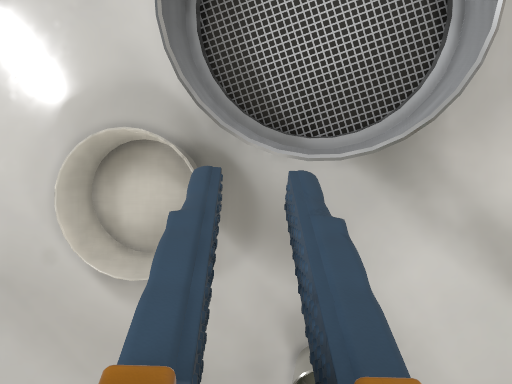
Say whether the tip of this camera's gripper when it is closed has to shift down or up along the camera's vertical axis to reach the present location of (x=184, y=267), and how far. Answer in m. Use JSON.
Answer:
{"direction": "down", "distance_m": 0.020}

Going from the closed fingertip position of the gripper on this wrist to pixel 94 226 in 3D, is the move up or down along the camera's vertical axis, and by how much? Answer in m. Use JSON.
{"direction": "down", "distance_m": 0.026}

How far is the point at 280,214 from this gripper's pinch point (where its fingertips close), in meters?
0.13

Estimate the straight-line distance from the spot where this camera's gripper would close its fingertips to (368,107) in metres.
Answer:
0.10

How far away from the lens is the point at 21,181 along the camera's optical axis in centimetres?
31.2

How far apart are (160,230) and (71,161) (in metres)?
0.08

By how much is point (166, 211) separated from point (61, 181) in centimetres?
7.1

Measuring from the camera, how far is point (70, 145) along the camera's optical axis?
303 millimetres

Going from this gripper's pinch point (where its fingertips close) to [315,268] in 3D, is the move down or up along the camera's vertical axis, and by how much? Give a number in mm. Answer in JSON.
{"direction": "down", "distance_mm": 21}

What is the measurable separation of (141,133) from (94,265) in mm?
93

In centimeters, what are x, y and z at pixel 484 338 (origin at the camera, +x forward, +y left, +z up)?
(29.2, -15.8, -10.1)

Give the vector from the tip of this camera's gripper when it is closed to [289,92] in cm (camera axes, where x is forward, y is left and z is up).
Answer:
(6.7, -1.9, 5.4)

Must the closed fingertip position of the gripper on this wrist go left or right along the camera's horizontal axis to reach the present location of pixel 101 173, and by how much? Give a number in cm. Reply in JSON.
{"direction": "left", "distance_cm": 10.9}

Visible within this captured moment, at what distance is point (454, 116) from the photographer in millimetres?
270

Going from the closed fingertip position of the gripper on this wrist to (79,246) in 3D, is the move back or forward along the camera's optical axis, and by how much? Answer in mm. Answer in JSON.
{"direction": "forward", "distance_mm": 113}

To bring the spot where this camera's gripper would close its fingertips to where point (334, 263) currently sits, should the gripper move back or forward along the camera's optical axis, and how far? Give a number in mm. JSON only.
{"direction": "back", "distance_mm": 60}

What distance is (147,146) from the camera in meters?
0.29

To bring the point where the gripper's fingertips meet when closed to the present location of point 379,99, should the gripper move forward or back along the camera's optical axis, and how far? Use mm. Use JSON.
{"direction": "forward", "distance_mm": 62}

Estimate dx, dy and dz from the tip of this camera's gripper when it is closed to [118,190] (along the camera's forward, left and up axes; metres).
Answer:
(0.133, 0.098, -0.001)

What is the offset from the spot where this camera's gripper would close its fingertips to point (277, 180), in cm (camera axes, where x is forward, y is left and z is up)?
(12.2, -1.6, 0.6)
